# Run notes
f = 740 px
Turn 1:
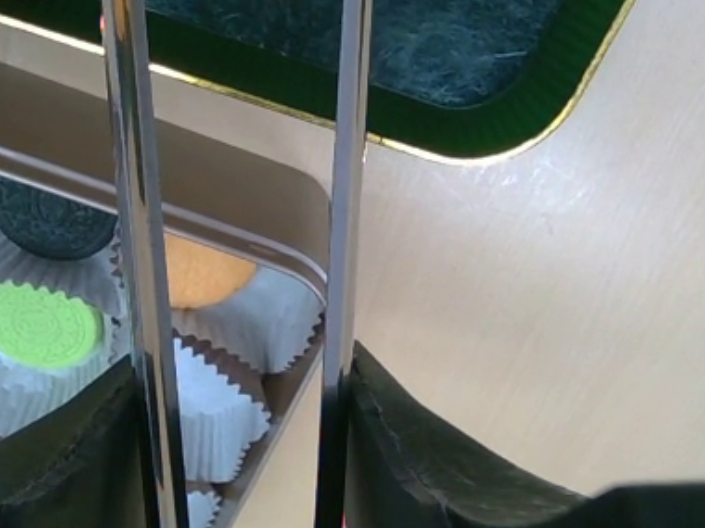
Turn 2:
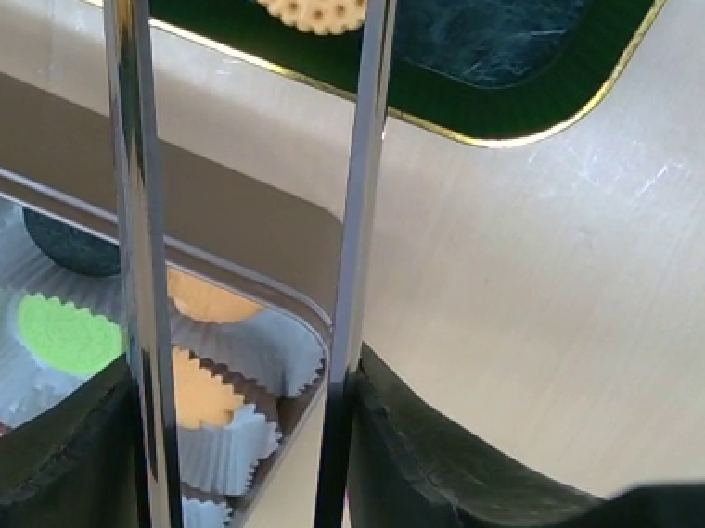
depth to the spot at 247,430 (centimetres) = 28.8
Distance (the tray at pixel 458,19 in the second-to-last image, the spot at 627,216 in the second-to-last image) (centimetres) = 9.2
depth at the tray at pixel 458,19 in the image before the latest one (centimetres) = 21.7
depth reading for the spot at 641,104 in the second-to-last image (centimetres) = 23.6
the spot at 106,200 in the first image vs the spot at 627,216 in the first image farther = spot at 627,216 in the first image
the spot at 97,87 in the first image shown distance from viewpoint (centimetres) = 22.5
